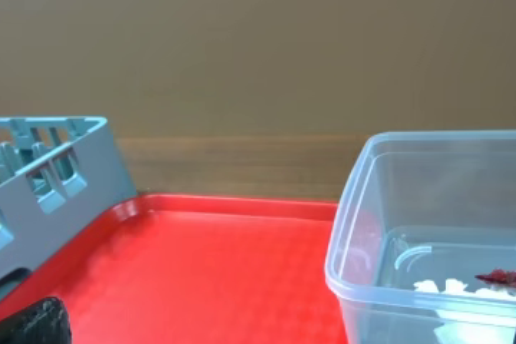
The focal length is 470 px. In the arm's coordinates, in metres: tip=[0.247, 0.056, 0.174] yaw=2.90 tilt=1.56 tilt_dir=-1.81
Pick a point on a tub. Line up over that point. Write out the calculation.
Tub: pixel (440, 194)
Going straight down, the gripper lands: below the picture
Error right in the picture ≈ 0.099 m
Error up in the picture ≈ 0.253 m
Picture right, in the arm's axes = (cos(yaw), sin(yaw)) = (cos(2.90), sin(2.90)) = (-0.971, 0.239)
Picture up, in the arm's axes = (-sin(yaw), cos(yaw)) = (-0.239, -0.971)
Move = error right · picture right + error up · picture up = 0.099 · (-0.971, 0.239) + 0.253 · (-0.239, -0.971) = (-0.157, -0.222) m
New position = tip + move = (0.247, 0.056) + (-0.157, -0.222) = (0.090, -0.166) m
Length of the move = √((-0.157)² + (-0.222)²) = 0.272 m
Already lined up (within 0.02 m)? 0.272 ≥ 0.02, so no
